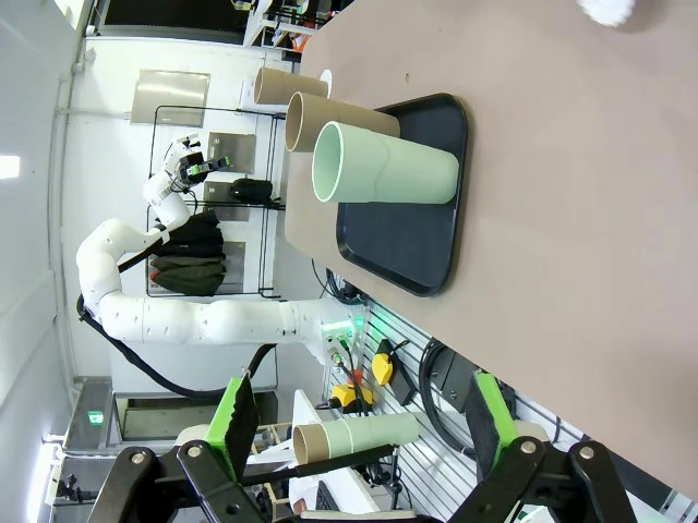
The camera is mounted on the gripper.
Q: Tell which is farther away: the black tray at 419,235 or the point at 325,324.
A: the point at 325,324
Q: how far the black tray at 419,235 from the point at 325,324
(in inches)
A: About 20 in apart.
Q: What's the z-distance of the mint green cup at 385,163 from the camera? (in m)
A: Somewhere near 0.40 m.
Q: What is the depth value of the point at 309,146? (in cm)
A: 54 cm or so.
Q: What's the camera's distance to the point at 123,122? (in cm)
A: 353 cm or so.
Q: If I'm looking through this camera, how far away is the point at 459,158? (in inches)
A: I'd say 18 in.
